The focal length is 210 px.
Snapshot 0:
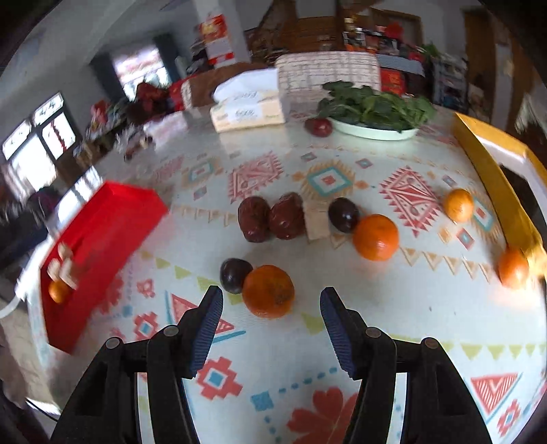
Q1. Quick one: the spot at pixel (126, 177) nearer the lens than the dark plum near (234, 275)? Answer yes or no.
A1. no

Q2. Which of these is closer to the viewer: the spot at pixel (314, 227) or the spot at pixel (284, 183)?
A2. spot at pixel (314, 227)

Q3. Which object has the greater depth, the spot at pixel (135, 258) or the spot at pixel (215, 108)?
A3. spot at pixel (215, 108)

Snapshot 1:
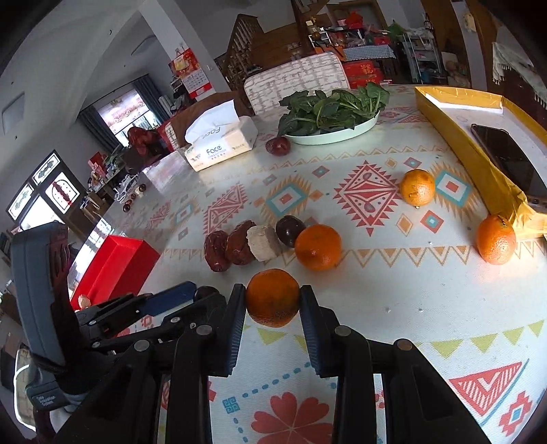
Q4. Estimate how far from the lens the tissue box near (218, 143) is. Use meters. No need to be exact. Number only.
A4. 0.37

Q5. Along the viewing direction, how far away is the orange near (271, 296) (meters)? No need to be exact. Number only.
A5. 0.11

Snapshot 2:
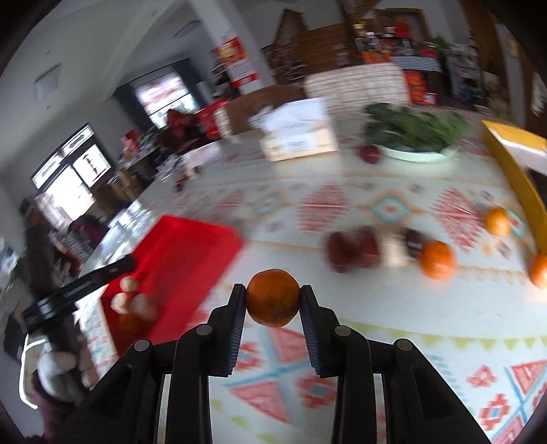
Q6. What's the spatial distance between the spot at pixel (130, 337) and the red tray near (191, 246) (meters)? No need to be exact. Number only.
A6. 0.19

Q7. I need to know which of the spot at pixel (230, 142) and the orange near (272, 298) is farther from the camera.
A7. spot at pixel (230, 142)

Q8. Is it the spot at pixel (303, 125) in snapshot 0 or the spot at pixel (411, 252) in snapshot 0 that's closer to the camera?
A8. spot at pixel (411, 252) in snapshot 0

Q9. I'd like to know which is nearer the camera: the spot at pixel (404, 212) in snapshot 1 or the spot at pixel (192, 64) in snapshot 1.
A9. spot at pixel (404, 212) in snapshot 1

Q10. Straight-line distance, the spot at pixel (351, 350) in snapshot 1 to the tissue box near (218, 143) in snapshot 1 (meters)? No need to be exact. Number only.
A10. 0.40

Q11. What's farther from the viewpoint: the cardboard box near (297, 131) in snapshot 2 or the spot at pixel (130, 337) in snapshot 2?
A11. cardboard box near (297, 131) in snapshot 2

